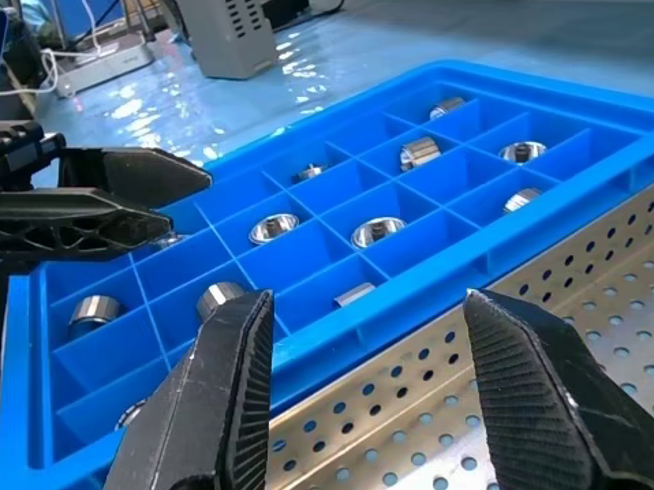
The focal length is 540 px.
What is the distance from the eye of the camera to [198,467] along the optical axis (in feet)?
0.193

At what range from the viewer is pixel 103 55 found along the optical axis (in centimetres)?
108.3

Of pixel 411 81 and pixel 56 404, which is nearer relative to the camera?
pixel 56 404

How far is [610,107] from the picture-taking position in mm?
325

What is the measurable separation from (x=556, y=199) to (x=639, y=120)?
101 mm

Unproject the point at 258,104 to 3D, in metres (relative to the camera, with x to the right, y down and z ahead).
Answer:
(-0.088, -0.177, 0.678)

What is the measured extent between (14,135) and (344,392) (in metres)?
0.168

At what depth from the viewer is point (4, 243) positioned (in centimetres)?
19.3

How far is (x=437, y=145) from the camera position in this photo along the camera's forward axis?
1.295ft

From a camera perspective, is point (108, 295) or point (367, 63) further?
point (367, 63)

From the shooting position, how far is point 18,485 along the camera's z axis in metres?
0.187

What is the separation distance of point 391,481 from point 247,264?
0.478ft

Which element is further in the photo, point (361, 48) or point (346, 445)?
point (361, 48)

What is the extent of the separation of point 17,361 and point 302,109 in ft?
1.452

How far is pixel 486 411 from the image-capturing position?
97 mm

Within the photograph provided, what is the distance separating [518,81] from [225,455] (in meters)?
0.385

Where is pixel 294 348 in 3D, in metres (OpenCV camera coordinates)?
(-0.014, 0.042, 0.214)

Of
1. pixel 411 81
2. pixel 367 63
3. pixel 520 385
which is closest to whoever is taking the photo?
pixel 520 385

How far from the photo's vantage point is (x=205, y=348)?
0.249ft

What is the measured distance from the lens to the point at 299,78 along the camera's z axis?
728 millimetres

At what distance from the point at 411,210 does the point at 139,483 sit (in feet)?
0.953

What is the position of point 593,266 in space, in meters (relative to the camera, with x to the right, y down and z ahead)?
(0.133, 0.011, 0.276)

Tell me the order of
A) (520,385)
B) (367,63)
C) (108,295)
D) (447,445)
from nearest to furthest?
(520,385)
(447,445)
(108,295)
(367,63)
